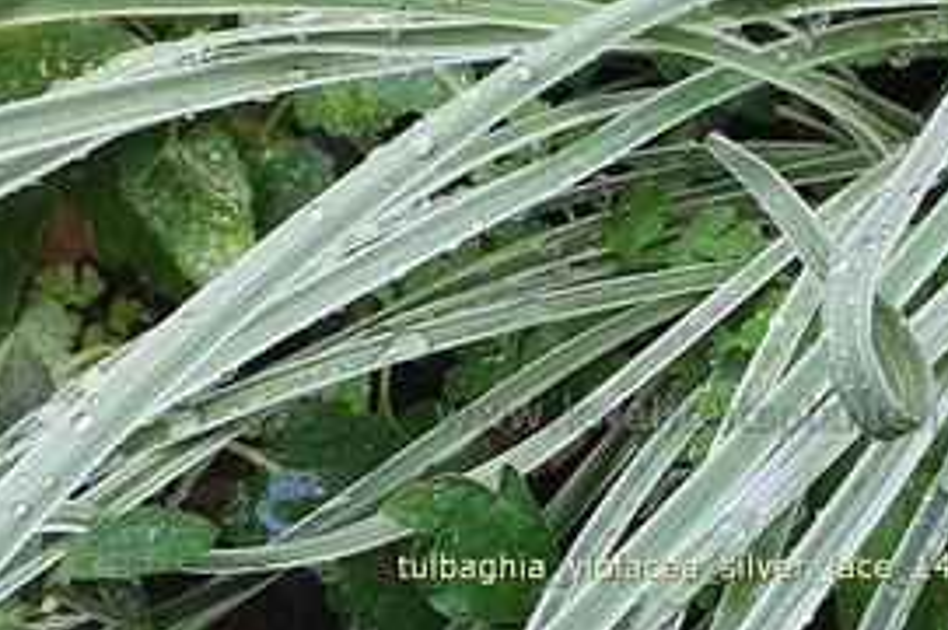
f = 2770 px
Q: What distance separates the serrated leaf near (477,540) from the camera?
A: ~0.409 m
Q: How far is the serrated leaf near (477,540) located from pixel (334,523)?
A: ~0.032 m
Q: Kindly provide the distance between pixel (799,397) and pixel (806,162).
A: ~0.089 m
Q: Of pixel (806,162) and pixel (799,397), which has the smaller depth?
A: pixel (799,397)
